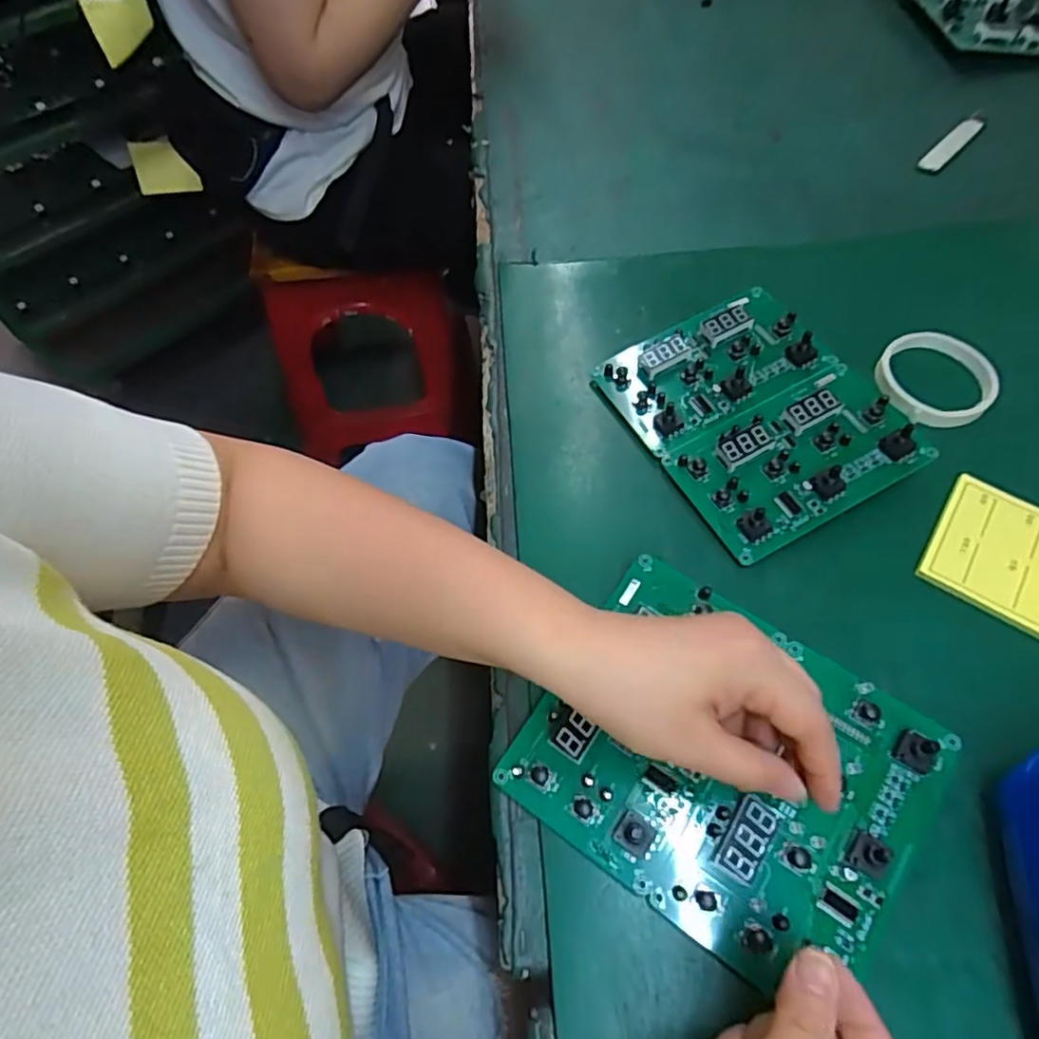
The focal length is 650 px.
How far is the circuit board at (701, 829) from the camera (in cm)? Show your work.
Edges: (540, 697), (883, 911)
Physical span ~ 22.6 cm
Span in the image = sqrt((883 - 540)**2 + (911 - 697)**2) = 404 px
Distance from the camera = focal length * physical span / span in the image = 650 * 22.6 / 404 = 36.4 cm
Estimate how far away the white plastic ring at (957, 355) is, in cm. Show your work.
Edges: (874, 379), (999, 379)
Physical span ~ 10.2 cm
Span in the image = 999 - 874 = 125 px
Distance from the camera = focal length * physical span / span in the image = 650 * 10.2 / 125 = 53.0 cm
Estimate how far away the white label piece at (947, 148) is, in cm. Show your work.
Edges: (922, 172), (980, 117)
Physical span ~ 9.0 cm
Span in the image = sqrt((980 - 922)**2 + (172 - 117)**2) = 80 px
Distance from the camera = focal length * physical span / span in the image = 650 * 9.0 / 80 = 73.1 cm
